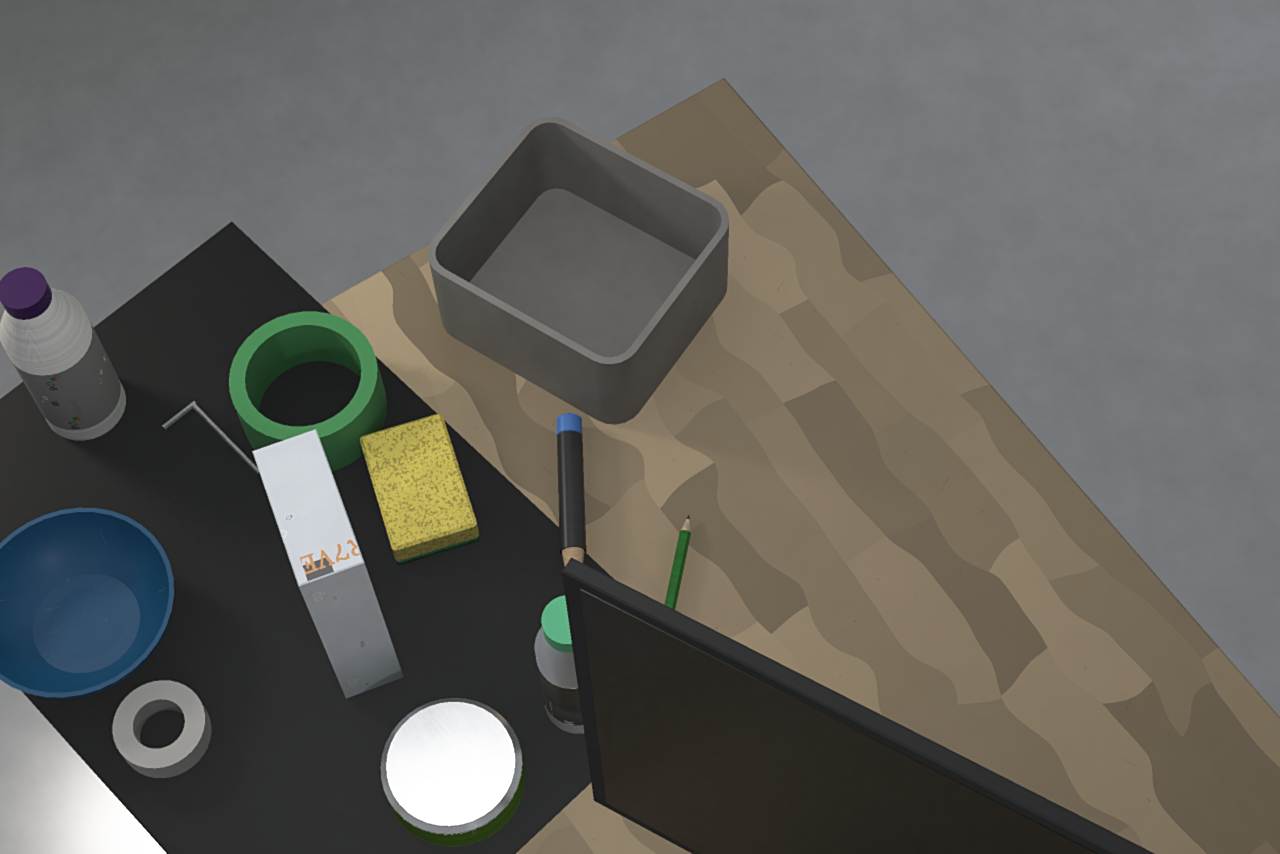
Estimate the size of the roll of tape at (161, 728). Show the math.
Actual size: about 6.1 cm
Edge pixels: (135, 689), (188, 769)
Size in pixels = sqrt((188 - 135)^2 + (769 - 689)^2) = 96 px
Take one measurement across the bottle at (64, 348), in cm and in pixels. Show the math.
Actual size: about 5.4 cm
Edge pixels: (18, 372), (95, 333)
Size in pixels = sqrt((95 - 18)^2 + (372 - 333)^2) = 86 px
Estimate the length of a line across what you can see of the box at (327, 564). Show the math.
Actual size: about 3.8 cm
Edge pixels: (295, 576), (360, 553)
Size in pixels = sqrt((360 - 295)^2 + (576 - 553)^2) = 69 px
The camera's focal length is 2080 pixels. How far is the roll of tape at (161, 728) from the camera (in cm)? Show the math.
Depth = focal length * actual size / size in pixels = 2080 * 6.1 / 96 = 132.2 cm
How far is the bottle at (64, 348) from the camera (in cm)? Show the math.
Depth = focal length * actual size / size in pixels = 2080 * 5.4 / 86 = 130.6 cm
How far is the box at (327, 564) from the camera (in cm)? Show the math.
Depth = focal length * actual size / size in pixels = 2080 * 3.8 / 69 = 114.6 cm
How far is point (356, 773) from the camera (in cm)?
127.8
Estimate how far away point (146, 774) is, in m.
1.277
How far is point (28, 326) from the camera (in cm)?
128.2
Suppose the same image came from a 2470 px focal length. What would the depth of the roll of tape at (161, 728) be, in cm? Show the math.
Depth = focal length * actual size / size in pixels = 2470 * 6.1 / 96 = 156.9 cm
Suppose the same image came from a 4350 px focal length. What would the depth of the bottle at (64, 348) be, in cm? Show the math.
Depth = focal length * actual size / size in pixels = 4350 * 5.4 / 86 = 273.1 cm
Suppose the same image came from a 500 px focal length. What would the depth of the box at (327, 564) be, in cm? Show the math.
Depth = focal length * actual size / size in pixels = 500 * 3.8 / 69 = 27.5 cm
